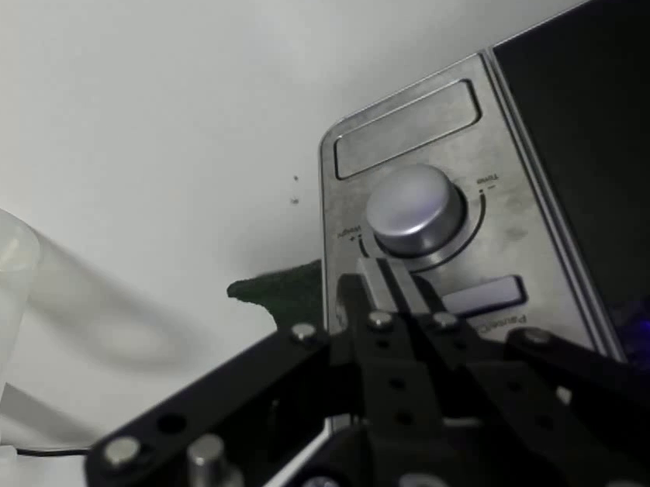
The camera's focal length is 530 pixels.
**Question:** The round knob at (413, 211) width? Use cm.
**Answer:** About 3.0 centimeters.

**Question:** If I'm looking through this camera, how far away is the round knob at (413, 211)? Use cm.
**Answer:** 17.5 centimeters.

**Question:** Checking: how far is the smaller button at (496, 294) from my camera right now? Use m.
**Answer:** 0.155 meters.

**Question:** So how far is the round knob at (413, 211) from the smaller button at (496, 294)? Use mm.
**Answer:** The distance is about 37 millimeters.

